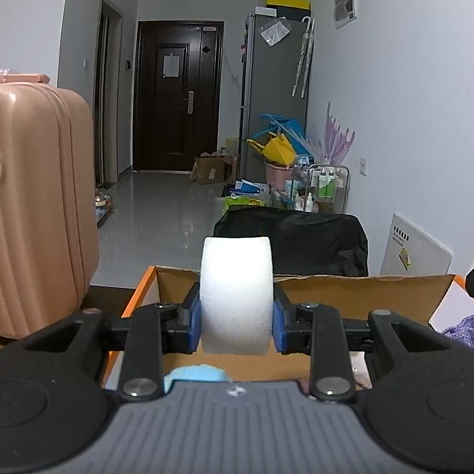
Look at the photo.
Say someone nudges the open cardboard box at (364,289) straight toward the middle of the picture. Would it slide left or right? Left.
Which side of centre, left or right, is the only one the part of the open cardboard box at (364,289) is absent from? Left.
